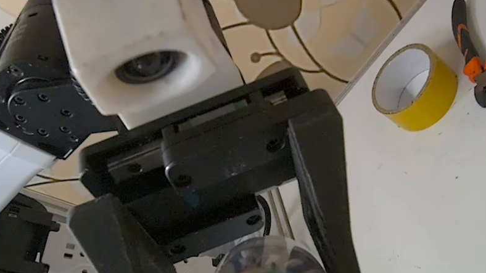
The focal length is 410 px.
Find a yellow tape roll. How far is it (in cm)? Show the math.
Pixel: (412, 93)
Edges: (385, 63), (442, 116)
Size in the image = √((442 − 385)² + (116 − 63)²) = 78 px
Physical size ≈ 9.9 cm
Depth = focal length × physical size / size in the image = 410 × 9.9 / 78 = 52.0 cm
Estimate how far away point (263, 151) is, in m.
0.162
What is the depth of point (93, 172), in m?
0.173
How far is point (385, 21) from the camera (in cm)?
66.9
